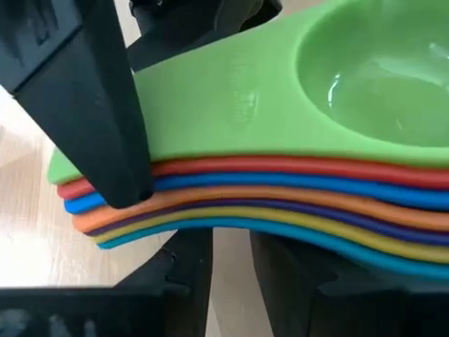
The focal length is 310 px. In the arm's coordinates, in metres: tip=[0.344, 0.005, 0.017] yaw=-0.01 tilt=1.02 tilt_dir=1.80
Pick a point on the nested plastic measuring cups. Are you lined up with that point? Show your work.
Nested plastic measuring cups: pixel (303, 181)
Going straight down, the gripper lands at: (236, 224)
Gap right in the picture ≈ 0.026 m
Gap up in the picture ≈ -0.015 m (measured parallel to the ground, though from here the point appears above the landing spot)
Picture right, in the arm's axes = (cos(yaw), sin(yaw)) = (cos(-0.01), sin(-0.01)) = (1.000, -0.010)
Picture up, in the arm's axes = (-sin(yaw), cos(yaw)) = (0.010, 1.000)
Move = gap right × picture right + gap up × picture up = 0.026 × (1.000, -0.010) + (-0.015) × (0.010, 1.000) = (0.026, -0.015) m
Target = tip + move = (0.344, 0.005) + (0.026, -0.015) = (0.370, -0.010) m
Distance to move = √(0.026² + (-0.015)²) = 0.030 m
Lined up (within 0.02 m)? 0.030 ≥ 0.02, so no
